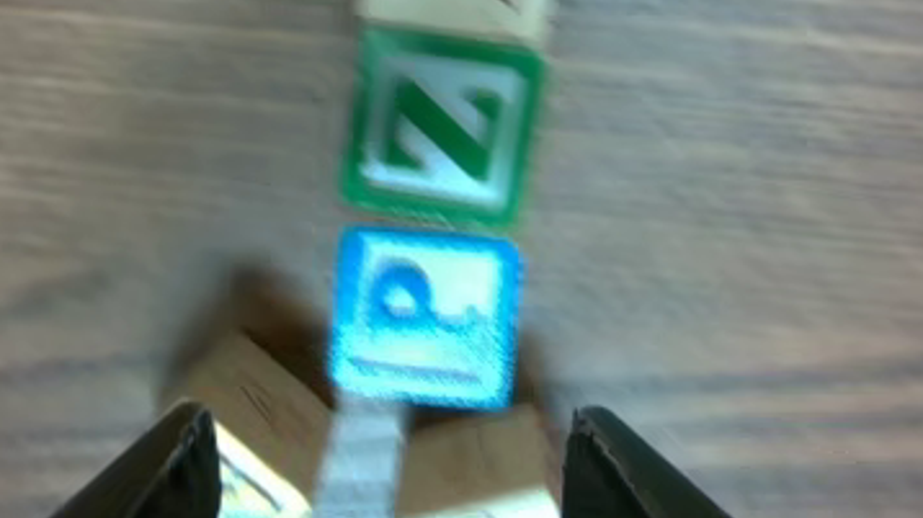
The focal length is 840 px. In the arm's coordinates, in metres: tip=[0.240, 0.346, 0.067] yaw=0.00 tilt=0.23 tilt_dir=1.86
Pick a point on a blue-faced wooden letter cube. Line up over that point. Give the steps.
Blue-faced wooden letter cube: pixel (426, 282)
Going straight down, the gripper lands at: (406, 298)
Error right in the picture: about 0.003 m
Error up in the picture: about 0.003 m
Picture right, in the arm's axes = (cos(yaw), sin(yaw)) = (cos(0.00), sin(0.00)) = (1.000, 0.000)
Picture up, in the arm's axes = (-sin(yaw), cos(yaw)) = (0.000, 1.000)
Move = error right * picture right + error up * picture up = 0.003 * (1.000, 0.000) + 0.003 * (0.000, 1.000) = (0.003, 0.003) m
Goal = tip + move = (0.240, 0.346) + (0.003, 0.003) = (0.243, 0.349) m
Length of the move = sqrt(0.003^2 + 0.003^2) = 0.004 m
Lined up before the move (within 0.02 m)? 0.004 < 0.02, so yes
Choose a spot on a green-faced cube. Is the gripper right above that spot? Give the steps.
Green-faced cube: pixel (449, 88)
Going straight down, the gripper lands at: (406, 298)
Error right in the picture: about 0.006 m
Error up in the picture: about 0.035 m
Picture right, in the arm's axes = (cos(yaw), sin(yaw)) = (cos(0.00), sin(0.00)) = (1.000, 0.000)
Picture up, in the arm's axes = (-sin(yaw), cos(yaw)) = (0.000, 1.000)
Move = error right * picture right + error up * picture up = 0.006 * (1.000, 0.000) + 0.035 * (0.000, 1.000) = (0.006, 0.035) m
Goal = tip + move = (0.240, 0.346) + (0.006, 0.035) = (0.246, 0.381) m
Length of the move = sqrt(0.006^2 + 0.035^2) = 0.036 m
Lined up (within 0.02 m)? 0.036 >= 0.02, so no
